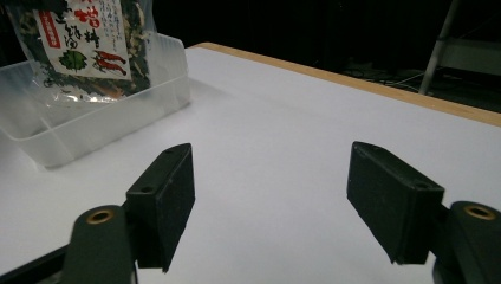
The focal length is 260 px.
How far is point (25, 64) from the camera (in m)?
0.342
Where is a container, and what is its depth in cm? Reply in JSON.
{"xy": [58, 133], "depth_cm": 28.3}
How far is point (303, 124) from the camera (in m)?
0.334
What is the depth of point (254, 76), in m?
0.468
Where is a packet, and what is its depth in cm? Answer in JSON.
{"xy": [88, 39], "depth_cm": 31.7}
